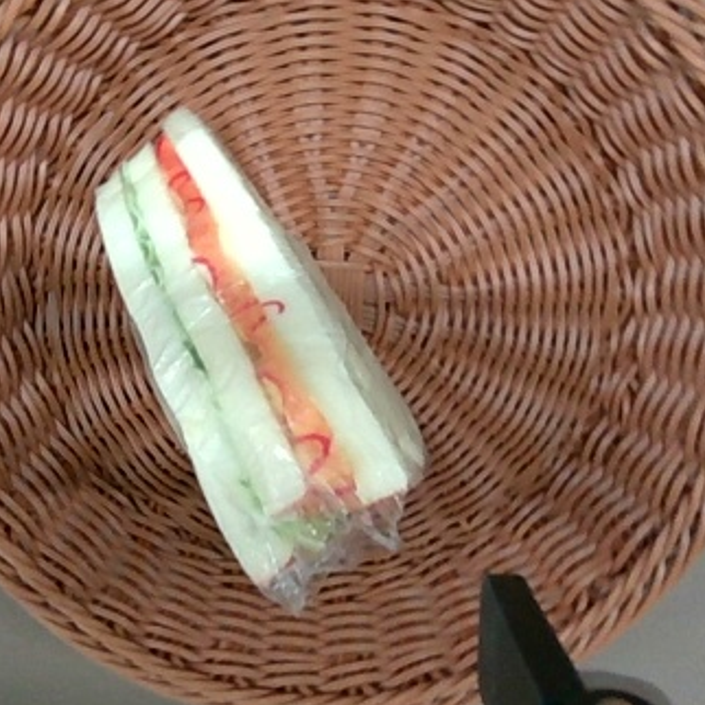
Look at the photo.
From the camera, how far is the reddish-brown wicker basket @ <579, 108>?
Approximately 11.6 in.
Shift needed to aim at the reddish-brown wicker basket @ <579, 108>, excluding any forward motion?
Move 4.4 in right and 4.0 in up to align with the reddish-brown wicker basket @ <579, 108>.
